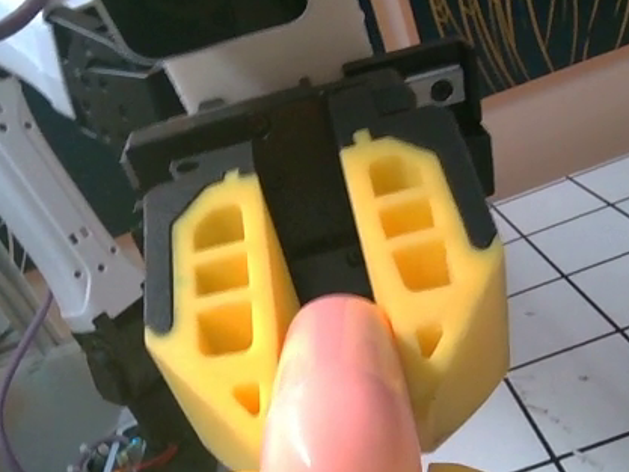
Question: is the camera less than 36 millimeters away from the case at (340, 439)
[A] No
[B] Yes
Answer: [A] No

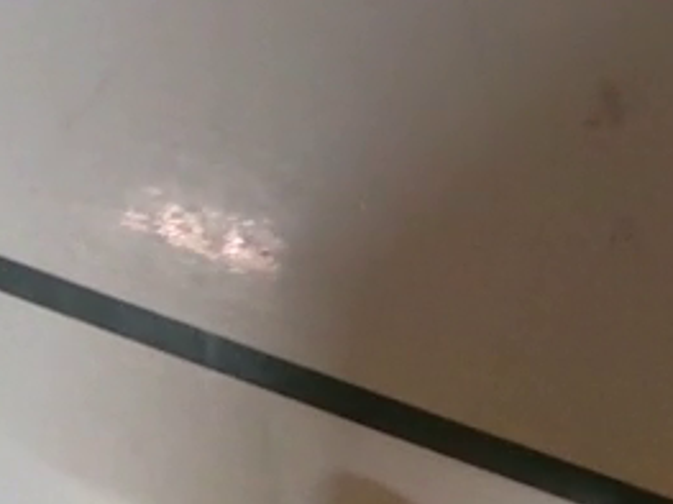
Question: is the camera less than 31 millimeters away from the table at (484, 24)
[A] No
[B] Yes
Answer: [A] No

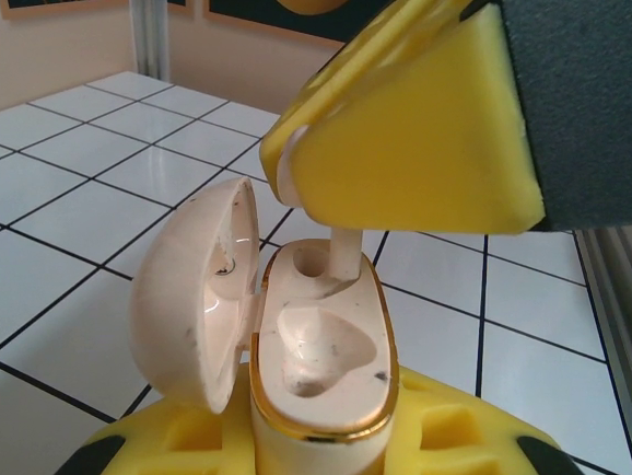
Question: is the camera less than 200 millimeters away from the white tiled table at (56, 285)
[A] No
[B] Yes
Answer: [A] No

